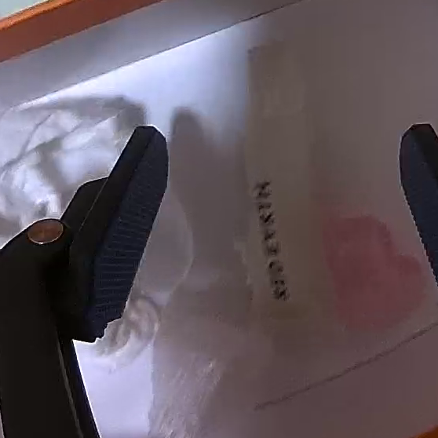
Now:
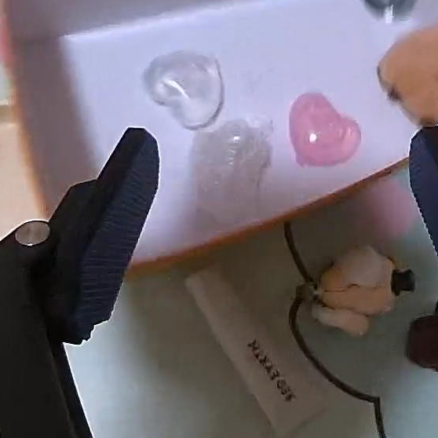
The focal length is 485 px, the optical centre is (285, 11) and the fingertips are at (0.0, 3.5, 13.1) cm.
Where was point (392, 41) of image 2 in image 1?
out of view
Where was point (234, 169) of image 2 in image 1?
[248, 337]
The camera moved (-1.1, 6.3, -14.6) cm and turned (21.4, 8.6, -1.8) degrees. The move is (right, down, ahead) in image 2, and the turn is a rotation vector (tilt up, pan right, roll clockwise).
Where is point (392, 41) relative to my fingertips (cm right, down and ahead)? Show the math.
In image 1: out of view, so can't triangulate
Estimated depth ≈ 29.0 cm
Right of the camera = (x - centre x) × depth / focal length = (392 - 285) × 29.0 / 485 = 6.4 cm
Down from the camera = (y - centre y) × depth / focal length = (41 - 11) × 29.0 / 485 = 1.8 cm
Offset = (right, down, depth) - fingertips = (6.4, 1.8, 29.0) - (0.0, 3.5, 13.1) = (6.4, -1.7, 15.9) cm
If I closed now, would that point be between the fingertips? no
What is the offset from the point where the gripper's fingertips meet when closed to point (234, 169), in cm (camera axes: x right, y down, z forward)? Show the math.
In image 1: (248, 337)
Lens distortion: too large to triangulate
Estimated depth ≈ 21.8 cm
Right of the camera ≈ -2.4 cm
Down from the camera ≈ 7.4 cm
Offset = (right, down, depth) - fingertips = (-2.4, 7.4, 21.8) - (0.0, 3.5, 13.1) = (-2.4, 3.9, 8.7) cm
If I closed now, would that point be between the fingertips? no
